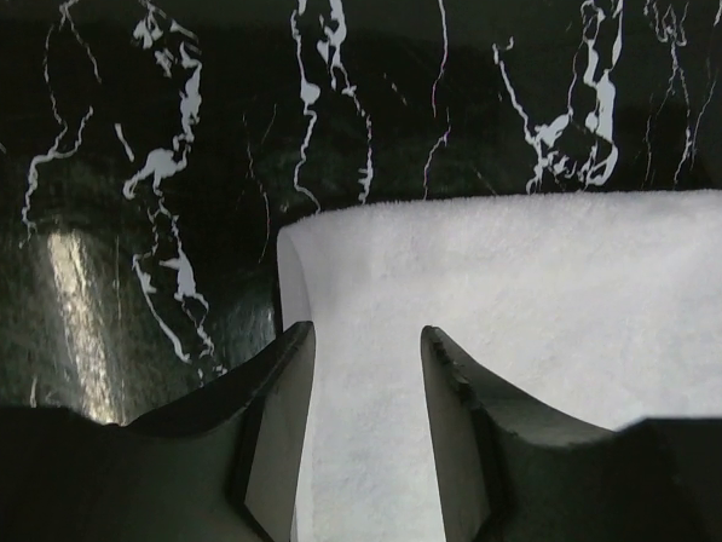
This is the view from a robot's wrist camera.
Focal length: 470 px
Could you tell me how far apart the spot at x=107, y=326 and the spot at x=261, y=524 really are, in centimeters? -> Just about 11.2 centimeters.
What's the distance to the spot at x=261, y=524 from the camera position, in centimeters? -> About 8.0 centimeters from the camera.
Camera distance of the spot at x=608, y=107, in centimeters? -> Depth: 21.8 centimeters.
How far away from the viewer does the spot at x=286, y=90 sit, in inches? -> Its depth is about 6.5 inches.
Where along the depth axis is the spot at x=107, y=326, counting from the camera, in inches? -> It's roughly 6.5 inches from the lens.
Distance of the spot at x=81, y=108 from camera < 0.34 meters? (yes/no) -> Yes
